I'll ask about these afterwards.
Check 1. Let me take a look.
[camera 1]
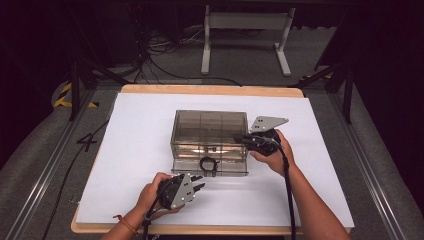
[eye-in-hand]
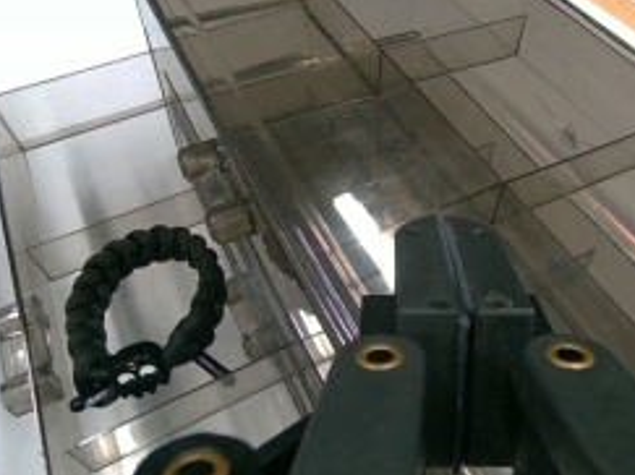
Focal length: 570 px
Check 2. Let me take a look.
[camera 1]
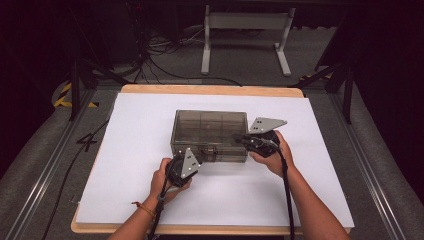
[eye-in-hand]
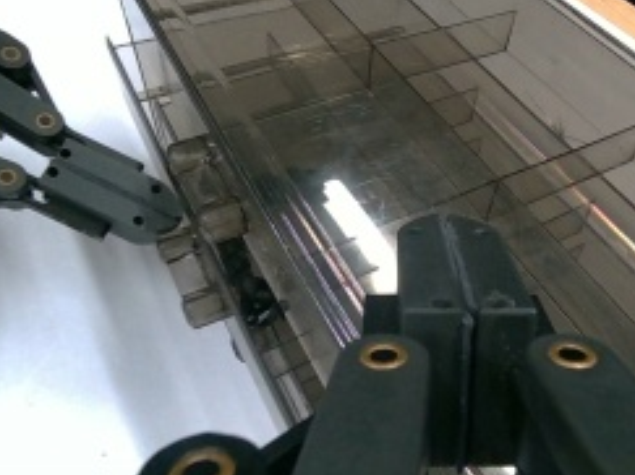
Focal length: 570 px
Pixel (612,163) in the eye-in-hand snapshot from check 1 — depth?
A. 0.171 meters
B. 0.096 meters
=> A.
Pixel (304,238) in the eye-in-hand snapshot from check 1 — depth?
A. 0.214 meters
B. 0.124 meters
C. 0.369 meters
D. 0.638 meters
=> B.
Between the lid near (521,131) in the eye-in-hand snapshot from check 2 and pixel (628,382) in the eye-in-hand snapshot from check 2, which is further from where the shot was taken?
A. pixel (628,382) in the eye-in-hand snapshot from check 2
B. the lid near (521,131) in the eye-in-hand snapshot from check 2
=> B.
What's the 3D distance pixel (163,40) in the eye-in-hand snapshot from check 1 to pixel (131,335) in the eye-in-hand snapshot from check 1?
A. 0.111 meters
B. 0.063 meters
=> A.
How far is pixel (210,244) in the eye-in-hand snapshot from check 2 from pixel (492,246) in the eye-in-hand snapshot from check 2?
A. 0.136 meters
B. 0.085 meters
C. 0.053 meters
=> B.
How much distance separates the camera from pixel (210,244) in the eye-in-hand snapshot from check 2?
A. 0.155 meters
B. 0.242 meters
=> A.
